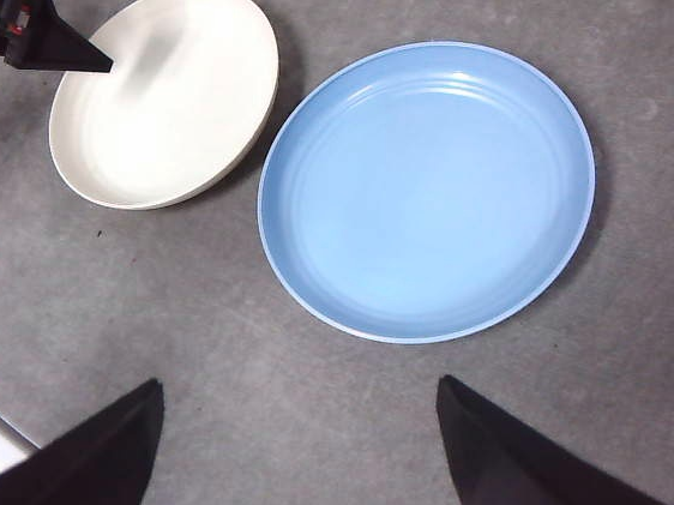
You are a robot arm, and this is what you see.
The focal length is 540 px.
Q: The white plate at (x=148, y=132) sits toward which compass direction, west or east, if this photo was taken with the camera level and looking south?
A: east
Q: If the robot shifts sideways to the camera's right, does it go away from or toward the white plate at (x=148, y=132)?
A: away from
